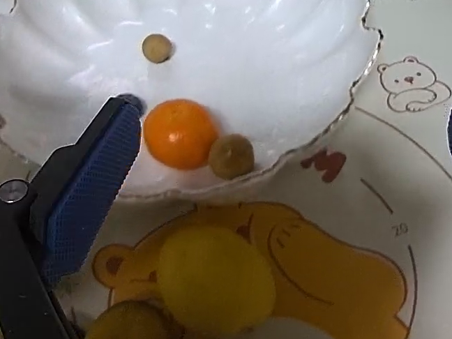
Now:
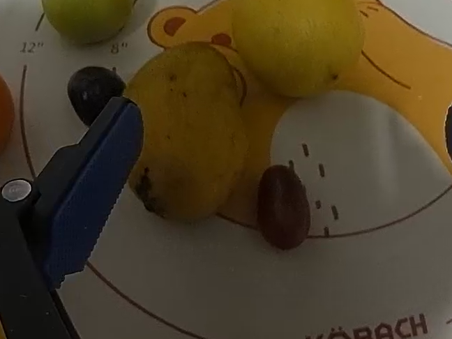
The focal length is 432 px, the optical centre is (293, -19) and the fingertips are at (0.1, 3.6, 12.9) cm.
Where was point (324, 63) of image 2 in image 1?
[239, 324]
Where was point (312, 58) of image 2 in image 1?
[229, 319]
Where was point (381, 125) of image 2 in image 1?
out of view
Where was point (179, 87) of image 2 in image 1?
out of view
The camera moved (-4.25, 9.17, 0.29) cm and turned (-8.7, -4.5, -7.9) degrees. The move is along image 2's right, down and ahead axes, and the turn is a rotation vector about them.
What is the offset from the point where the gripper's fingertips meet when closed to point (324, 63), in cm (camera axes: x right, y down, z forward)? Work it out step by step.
In image 1: (239, 324)
Lens distortion: too large to triangulate
Depth by eye ~ 16.5 cm
Right of the camera = (x - centre x) * depth / focal length = (324 - 293) * 16.5 / 432 = 1.2 cm
Down from the camera = (y - centre y) * depth / focal length = (63 - (-19)) * 16.5 / 432 = 3.1 cm
From the fingertips = (right, down, depth) - fingertips = (1.2, 3.1, 16.5) - (0.1, 3.6, 12.9) = (1.1, -0.5, 3.6) cm
Is that point where the fingertips would close? no
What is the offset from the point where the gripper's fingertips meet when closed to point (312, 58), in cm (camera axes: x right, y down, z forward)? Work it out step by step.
In image 1: (229, 319)
Lens distortion: too large to triangulate
Depth by eye ~ 16.4 cm
Right of the camera = (x - centre x) * depth / focal length = (312 - 293) * 16.4 / 432 = 0.7 cm
Down from the camera = (y - centre y) * depth / focal length = (58 - (-19)) * 16.4 / 432 = 2.9 cm
From the fingertips = (right, down, depth) - fingertips = (0.7, 2.9, 16.4) - (0.1, 3.6, 12.9) = (0.6, -0.7, 3.5) cm
Is that point where the fingertips would close? no
